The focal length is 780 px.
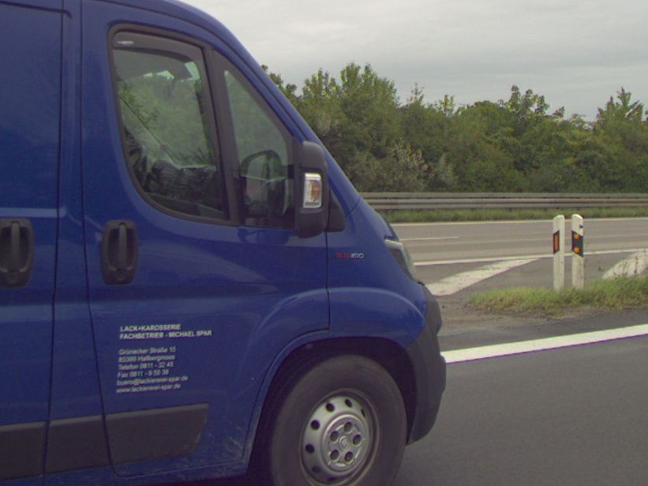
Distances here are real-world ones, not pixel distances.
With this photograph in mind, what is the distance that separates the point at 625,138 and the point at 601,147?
413cm

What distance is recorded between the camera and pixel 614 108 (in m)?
44.5

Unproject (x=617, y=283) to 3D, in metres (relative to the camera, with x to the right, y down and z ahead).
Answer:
(3.59, 0.45, 9.93)

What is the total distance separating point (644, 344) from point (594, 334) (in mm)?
488

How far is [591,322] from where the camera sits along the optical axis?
8285mm

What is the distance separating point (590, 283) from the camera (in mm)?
9739

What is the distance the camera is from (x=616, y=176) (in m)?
37.0

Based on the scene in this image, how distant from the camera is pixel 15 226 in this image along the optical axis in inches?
103

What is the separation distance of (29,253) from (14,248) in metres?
0.12

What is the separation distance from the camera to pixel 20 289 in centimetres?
265

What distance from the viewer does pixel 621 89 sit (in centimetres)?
4535

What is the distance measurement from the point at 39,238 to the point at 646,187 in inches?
1383

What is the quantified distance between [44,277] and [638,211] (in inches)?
1244

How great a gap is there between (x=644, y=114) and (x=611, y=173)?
928cm

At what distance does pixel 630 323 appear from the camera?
8.30 metres

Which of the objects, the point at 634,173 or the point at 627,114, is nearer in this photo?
the point at 634,173

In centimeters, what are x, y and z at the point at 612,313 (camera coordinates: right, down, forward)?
(301, 68, 852)

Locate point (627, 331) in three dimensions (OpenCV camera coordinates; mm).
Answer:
(2934, 802, 7906)

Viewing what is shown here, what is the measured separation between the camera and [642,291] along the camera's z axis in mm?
10025
